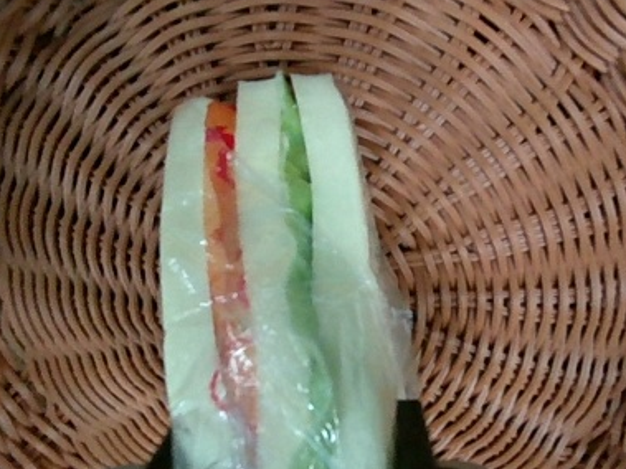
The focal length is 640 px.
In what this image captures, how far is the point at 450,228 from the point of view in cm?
18.8

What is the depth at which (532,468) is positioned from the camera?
208 millimetres

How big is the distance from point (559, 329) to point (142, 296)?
0.437ft

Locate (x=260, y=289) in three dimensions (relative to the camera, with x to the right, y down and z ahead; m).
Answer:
(-0.011, 0.012, 0.140)

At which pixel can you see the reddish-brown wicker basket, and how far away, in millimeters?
[600,230], 179 millimeters

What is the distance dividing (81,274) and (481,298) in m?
0.129

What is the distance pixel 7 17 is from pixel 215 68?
60 mm

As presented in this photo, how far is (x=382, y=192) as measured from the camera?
18.9 cm

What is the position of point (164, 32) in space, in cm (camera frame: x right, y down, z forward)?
(-4.3, -5.9, 19.1)

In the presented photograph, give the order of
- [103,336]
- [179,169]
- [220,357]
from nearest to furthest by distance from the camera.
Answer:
[220,357] < [179,169] < [103,336]

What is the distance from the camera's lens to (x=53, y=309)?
227mm

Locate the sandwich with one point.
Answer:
(278, 312)

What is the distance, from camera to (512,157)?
0.178m

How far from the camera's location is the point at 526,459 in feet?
0.681

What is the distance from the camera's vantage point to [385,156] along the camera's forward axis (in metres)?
0.186

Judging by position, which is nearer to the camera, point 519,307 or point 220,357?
point 220,357

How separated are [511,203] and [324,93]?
0.207 ft

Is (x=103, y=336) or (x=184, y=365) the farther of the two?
(x=103, y=336)

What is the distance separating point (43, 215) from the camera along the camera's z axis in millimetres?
218
